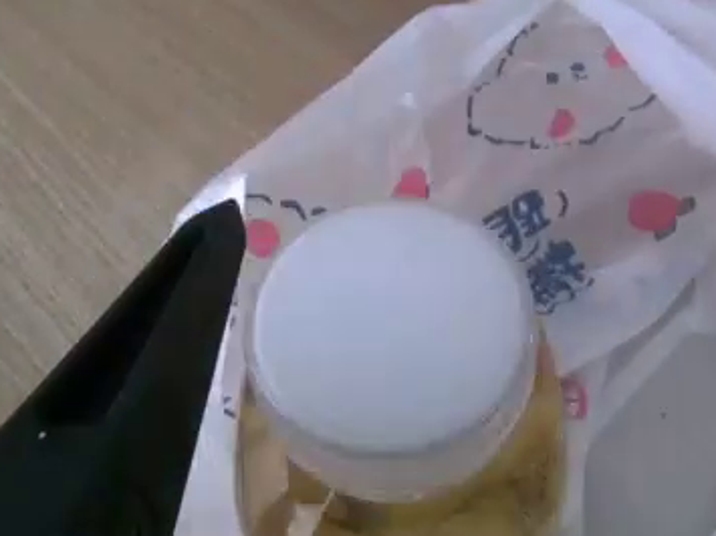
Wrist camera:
The white-capped bottle at (390, 393) is at a depth of 77 mm.
Along the camera's viewing axis, point (654, 311) is 251 mm out.
From the viewpoint of this photo, point (109, 77) is 348 mm away.
The real-world distance between point (406, 408) and the white-capped bottle at (390, 393) is approximately 3 mm.
